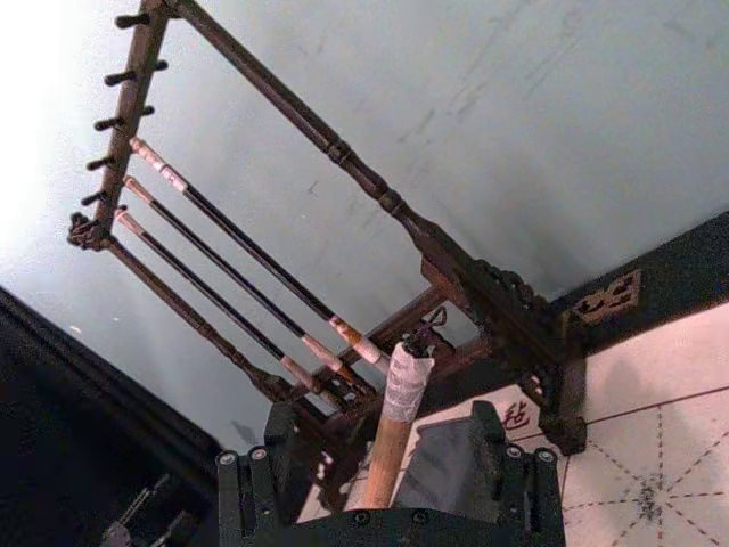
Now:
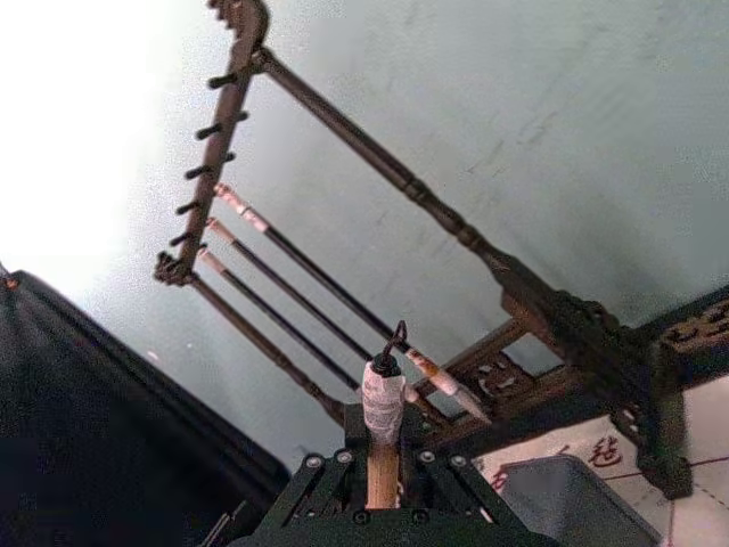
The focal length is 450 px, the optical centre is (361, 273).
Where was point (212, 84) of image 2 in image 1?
[121, 23]
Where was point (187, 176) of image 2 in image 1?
[98, 126]
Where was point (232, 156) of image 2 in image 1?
[151, 110]
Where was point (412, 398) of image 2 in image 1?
[336, 367]
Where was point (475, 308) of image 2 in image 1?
[405, 280]
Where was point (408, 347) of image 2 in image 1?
[331, 314]
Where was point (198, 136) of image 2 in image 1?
[108, 81]
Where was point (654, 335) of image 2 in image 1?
[566, 306]
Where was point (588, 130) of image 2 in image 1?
[513, 104]
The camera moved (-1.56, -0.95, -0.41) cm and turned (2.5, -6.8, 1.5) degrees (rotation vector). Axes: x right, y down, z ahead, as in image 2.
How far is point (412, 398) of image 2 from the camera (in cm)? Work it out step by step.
Same point in image 1: (336, 367)
Lens distortion: small
With the camera's turn undone = (336, 367) rotated by (-2.5, 6.8, -1.5) degrees = (392, 388)
Disparity in x = 392 − 412 = -20 px
Pixels from centre = 392 − 361 = 31 px
Depth = (focal length × move right − pixels from centre × move ahead) / disparity = (450 × (-1.56) − 31 × (-0.41)) / (-20) = (-702 − (-12.71)) / (-20) = -689.29 / (-20) = 34.5 cm
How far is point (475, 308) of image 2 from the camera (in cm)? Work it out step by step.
Same point in image 1: (405, 280)
Lens distortion: small
With the camera's turn undone = (405, 280) rotated by (-2.5, 6.8, -1.5) degrees = (460, 298)
Disparity in x = 460 − 475 = -15 px
Pixels from centre = 460 − 361 = 99 px
Depth = (focal length × move right − pixels from centre × move ahead) / disparity = (450 × (-1.56) − 99 × (-0.41)) / (-15) = (-702 − (-40.59)) / (-15) = -661.41 / (-15) = 44.1 cm
